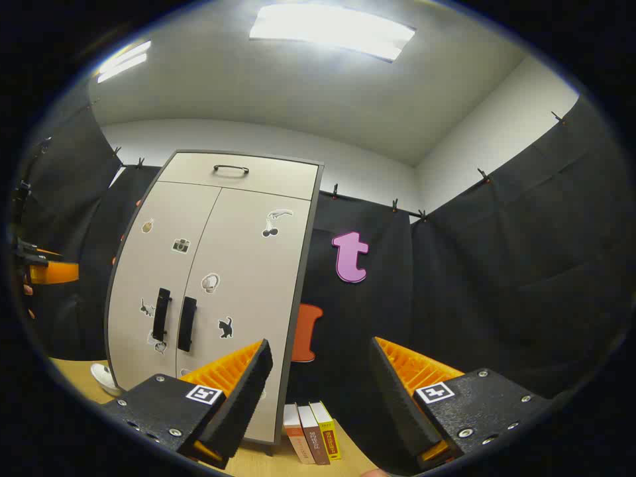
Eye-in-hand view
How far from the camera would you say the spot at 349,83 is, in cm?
It's about 155.1 cm away.
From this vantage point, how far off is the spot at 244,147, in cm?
Maybe 193.6 cm.
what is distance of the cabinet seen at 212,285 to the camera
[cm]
The depth is 44.7 cm.
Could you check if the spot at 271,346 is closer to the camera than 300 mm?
no
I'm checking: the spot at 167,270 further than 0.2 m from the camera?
yes
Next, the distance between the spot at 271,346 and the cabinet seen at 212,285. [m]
0.210 m
